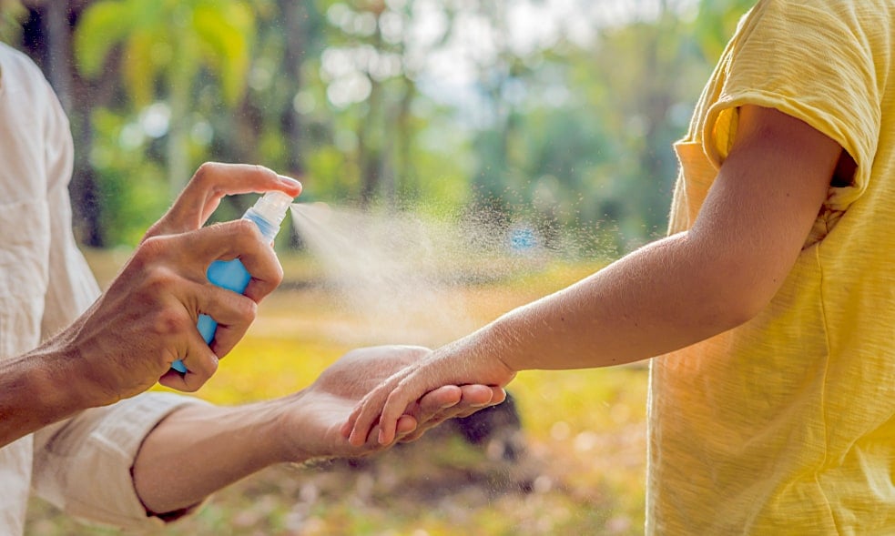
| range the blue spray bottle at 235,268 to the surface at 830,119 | 320 mm |
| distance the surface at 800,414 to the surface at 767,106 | 168 mm |
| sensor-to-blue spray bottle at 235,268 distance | 724 mm |
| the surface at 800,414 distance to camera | 696 mm |
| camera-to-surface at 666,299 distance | 661 mm |
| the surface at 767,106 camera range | 640 mm |
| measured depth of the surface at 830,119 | 636 mm |
